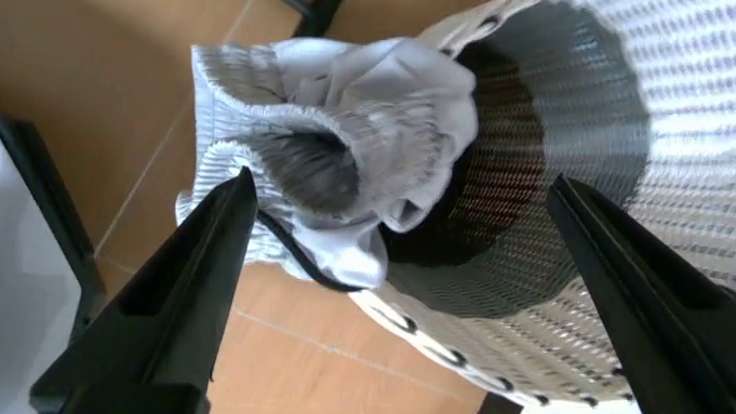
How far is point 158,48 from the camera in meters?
0.52

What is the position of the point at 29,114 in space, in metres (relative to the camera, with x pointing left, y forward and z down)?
(0.411, 0.491, -0.113)

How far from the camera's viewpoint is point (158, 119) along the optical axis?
1.763ft

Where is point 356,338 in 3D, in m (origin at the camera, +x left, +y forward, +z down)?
(0.018, 0.681, 0.221)

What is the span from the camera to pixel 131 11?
50.2 cm

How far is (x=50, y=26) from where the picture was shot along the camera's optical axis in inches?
18.78

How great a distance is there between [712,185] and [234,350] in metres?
0.61

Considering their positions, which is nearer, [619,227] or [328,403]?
[619,227]

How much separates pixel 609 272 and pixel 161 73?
0.56 metres

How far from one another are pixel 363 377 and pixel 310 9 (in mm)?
591

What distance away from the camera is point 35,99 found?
0.49 m

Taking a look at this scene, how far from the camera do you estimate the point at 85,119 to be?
0.51 metres

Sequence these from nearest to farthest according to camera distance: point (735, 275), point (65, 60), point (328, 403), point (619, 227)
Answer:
point (619, 227), point (735, 275), point (65, 60), point (328, 403)

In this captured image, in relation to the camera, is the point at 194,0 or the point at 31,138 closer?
the point at 31,138

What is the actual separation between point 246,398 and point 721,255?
2.019 ft

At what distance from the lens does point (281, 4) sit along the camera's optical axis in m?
0.57

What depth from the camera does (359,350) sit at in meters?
0.69

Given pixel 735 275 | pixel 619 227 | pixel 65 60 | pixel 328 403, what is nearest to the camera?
pixel 619 227

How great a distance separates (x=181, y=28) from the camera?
52.6cm

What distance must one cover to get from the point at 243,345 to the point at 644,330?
1.908 ft

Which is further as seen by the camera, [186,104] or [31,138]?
[186,104]

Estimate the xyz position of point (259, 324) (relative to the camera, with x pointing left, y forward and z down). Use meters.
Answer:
(0.161, 0.605, 0.175)

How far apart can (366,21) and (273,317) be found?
47.8cm
